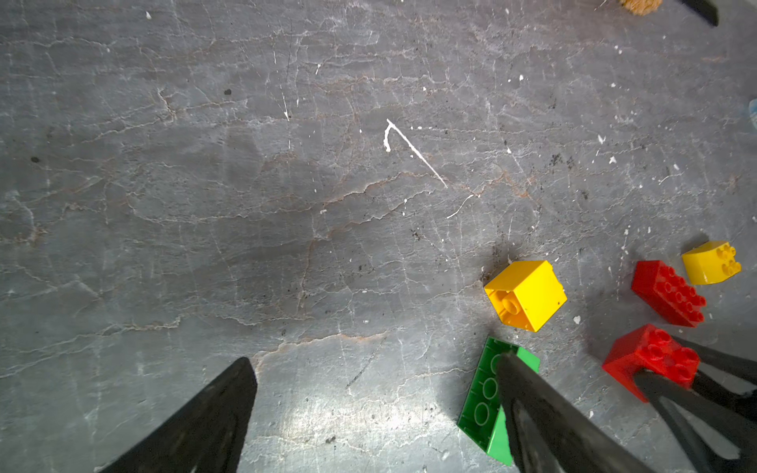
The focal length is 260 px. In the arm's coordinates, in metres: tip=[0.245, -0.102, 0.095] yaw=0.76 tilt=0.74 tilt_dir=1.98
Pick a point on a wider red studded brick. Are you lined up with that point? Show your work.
Wider red studded brick: pixel (663, 289)
Where the gripper would land, going straight down: (339, 337)
Offset right in the picture ≈ 0.291 m
Offset up in the picture ≈ 0.026 m
Picture right, in the arm's axes = (cos(yaw), sin(yaw)) = (cos(0.76), sin(0.76)) = (0.725, 0.689)
Picture up, in the arm's axes = (-sin(yaw), cos(yaw)) = (-0.689, 0.725)
Move = offset right × picture right + offset up × picture up = 0.291 × (0.725, 0.689) + 0.026 × (-0.689, 0.725) = (0.193, 0.219) m
Goal = tip + move = (0.245, -0.102) + (0.193, 0.219) = (0.438, 0.117) m
Length of the move = √(0.193² + 0.219²) = 0.292 m
Lined up (within 0.02 m)? 0.292 ≥ 0.02, so no
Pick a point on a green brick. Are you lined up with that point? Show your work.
Green brick: pixel (482, 418)
Where the gripper would land, going straight down: (339, 337)
Offset right in the picture ≈ 0.095 m
Offset up in the picture ≈ -0.051 m
Picture right, in the arm's axes = (cos(yaw), sin(yaw)) = (cos(0.76), sin(0.76)) = (0.725, 0.689)
Picture up, in the arm's axes = (-sin(yaw), cos(yaw)) = (-0.689, 0.725)
Move = offset right × picture right + offset up × picture up = 0.095 × (0.725, 0.689) + (-0.051) × (-0.689, 0.725) = (0.104, 0.028) m
Goal = tip + move = (0.245, -0.102) + (0.104, 0.028) = (0.349, -0.074) m
Length of the move = √(0.104² + 0.028²) = 0.108 m
Lined up (within 0.02 m)? 0.108 ≥ 0.02, so no
